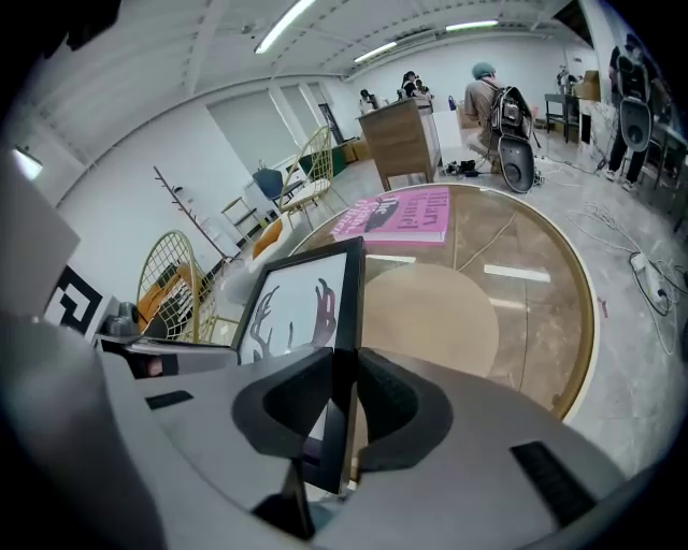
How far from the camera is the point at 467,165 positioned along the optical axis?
1.196 metres

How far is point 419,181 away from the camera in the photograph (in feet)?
4.769

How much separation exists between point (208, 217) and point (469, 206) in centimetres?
286.6

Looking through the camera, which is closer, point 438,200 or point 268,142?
point 438,200

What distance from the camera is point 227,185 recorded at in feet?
7.274

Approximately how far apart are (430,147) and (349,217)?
125.0 cm

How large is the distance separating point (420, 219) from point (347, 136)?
542.4 cm

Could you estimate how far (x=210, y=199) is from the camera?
80.96 inches

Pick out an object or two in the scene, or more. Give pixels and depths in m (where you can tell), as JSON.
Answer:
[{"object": "wooden cabinet", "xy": [400, 141], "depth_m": 0.996}, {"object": "pink book", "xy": [398, 214], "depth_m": 0.294}, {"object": "gold-rimmed table", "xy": [581, 313]}]

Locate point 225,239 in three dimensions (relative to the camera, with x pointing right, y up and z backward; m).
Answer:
(-1.844, 0.466, -2.161)

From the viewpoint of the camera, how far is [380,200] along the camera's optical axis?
36.8 centimetres

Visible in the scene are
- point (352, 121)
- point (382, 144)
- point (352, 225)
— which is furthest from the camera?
point (352, 121)

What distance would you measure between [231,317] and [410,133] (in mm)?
2125

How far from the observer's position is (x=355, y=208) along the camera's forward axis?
1.279ft

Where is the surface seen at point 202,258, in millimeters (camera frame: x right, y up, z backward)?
(-2275, 172, -2115)

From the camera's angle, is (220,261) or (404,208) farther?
(220,261)

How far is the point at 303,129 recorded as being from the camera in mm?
3135

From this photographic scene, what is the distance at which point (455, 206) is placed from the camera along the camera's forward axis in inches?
12.44
